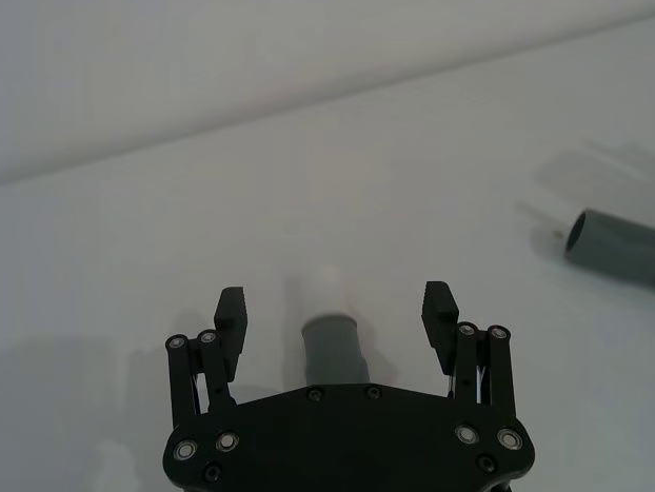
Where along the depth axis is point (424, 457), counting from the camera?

9.1 cm.

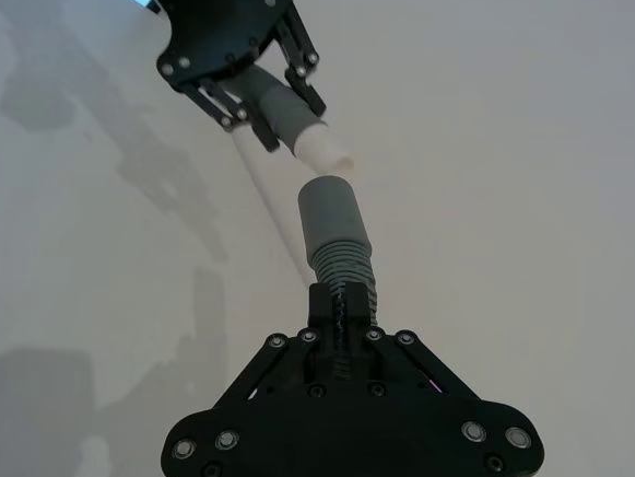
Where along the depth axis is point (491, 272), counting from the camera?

45.9 cm.

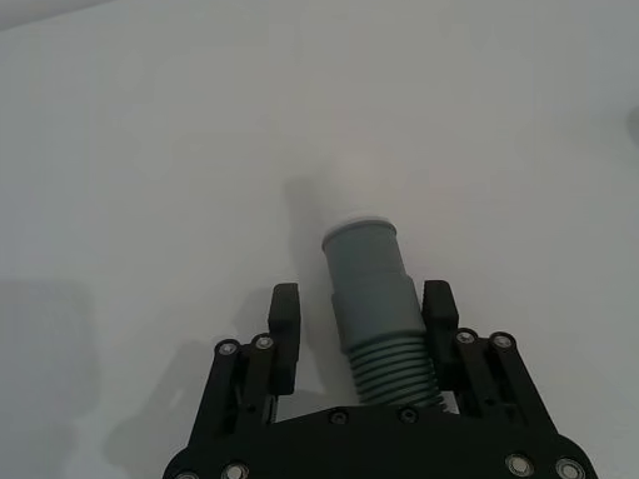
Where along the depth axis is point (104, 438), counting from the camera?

16.3 cm.

